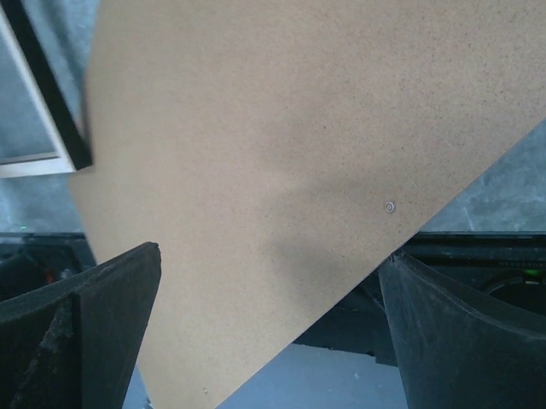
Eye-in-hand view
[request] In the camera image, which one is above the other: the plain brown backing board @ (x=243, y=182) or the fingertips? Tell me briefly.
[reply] The plain brown backing board @ (x=243, y=182) appears above the fingertips in the camera image.
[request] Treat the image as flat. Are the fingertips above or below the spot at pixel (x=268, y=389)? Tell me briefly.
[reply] In the image, the fingertips are above the spot at pixel (x=268, y=389).
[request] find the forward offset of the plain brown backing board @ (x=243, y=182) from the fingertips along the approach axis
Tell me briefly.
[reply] 12.4 centimetres more.
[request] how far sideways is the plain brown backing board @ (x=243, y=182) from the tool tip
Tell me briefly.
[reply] Something like 2.5 centimetres to the left.
